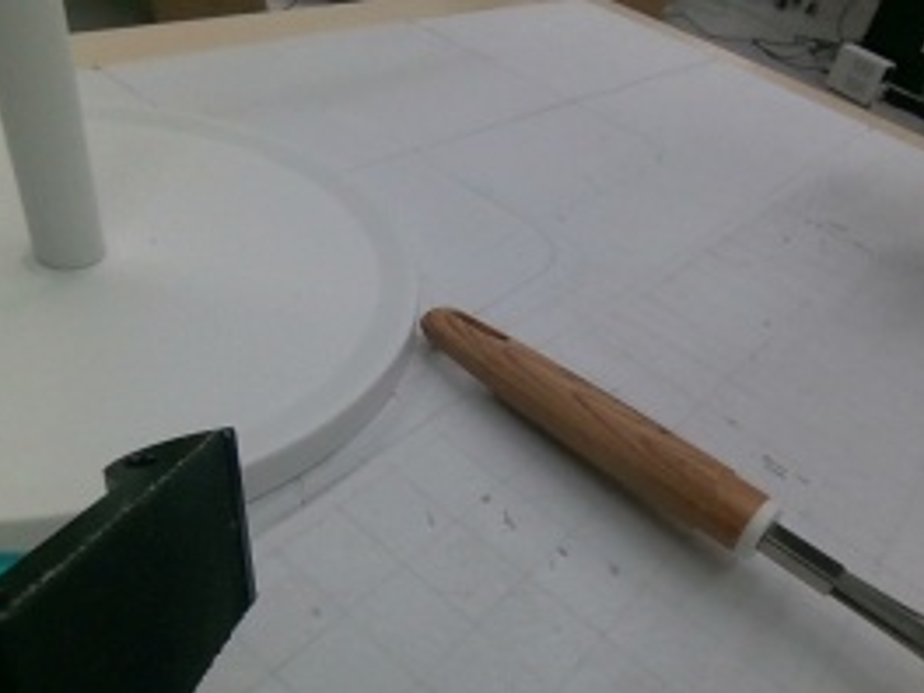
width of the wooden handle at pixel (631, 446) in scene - 0.02 m
